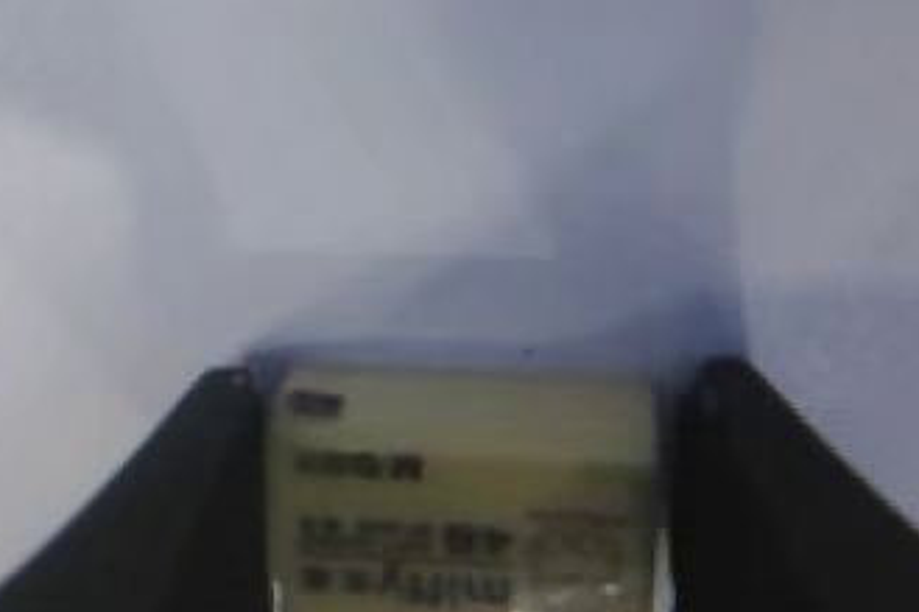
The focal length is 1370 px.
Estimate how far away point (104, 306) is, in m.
0.119
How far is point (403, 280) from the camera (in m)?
0.116
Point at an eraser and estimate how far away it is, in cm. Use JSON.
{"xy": [465, 551], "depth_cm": 11.0}
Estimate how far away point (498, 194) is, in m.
0.112
